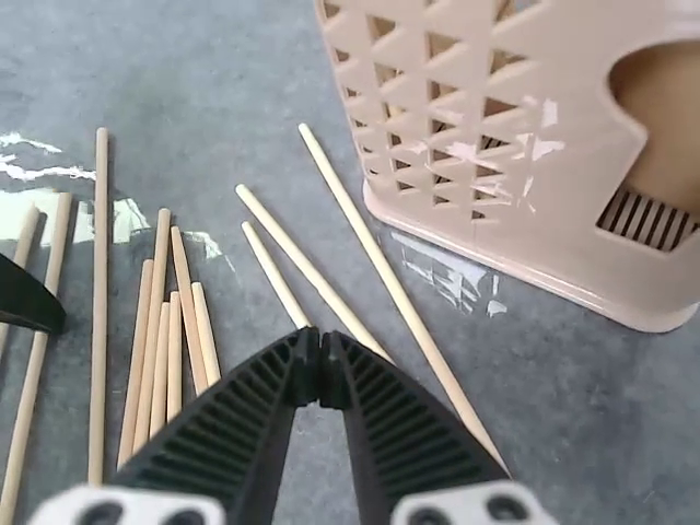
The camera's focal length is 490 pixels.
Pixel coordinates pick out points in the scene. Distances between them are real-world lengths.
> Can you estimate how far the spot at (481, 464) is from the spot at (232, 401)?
49 millimetres or so.
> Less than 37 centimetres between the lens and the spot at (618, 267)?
yes
